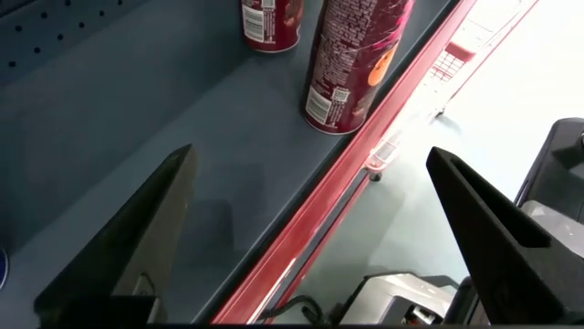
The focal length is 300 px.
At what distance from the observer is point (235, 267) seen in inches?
8.83

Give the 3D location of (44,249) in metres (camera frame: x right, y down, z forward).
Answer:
(-0.184, 0.059, 0.221)

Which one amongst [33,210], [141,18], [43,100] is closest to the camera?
[33,210]

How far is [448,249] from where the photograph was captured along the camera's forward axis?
4.200ft

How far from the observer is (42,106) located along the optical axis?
277 millimetres

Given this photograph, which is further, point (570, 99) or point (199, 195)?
point (570, 99)

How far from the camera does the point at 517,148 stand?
159.7 cm

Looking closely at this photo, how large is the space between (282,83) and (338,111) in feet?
0.273

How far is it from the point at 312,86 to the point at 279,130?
5.3cm

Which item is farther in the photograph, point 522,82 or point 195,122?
point 522,82

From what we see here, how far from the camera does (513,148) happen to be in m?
1.592

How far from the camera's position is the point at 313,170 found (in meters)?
0.266

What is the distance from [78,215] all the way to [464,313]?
47.7 centimetres

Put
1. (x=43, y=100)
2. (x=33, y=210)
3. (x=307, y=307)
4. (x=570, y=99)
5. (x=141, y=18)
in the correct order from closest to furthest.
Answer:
(x=33, y=210), (x=43, y=100), (x=141, y=18), (x=307, y=307), (x=570, y=99)

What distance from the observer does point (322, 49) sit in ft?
0.712

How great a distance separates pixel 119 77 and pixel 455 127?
5.445 feet

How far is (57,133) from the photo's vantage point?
26.5 centimetres

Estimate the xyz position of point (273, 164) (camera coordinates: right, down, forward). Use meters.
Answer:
(-0.016, -0.005, 0.266)

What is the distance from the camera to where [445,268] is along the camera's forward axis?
4.072 feet

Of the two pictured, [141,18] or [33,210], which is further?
[141,18]

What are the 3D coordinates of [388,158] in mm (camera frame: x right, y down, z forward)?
(404, -49, 1253)

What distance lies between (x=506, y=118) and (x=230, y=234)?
194.5cm

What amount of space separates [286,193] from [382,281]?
2.645 ft
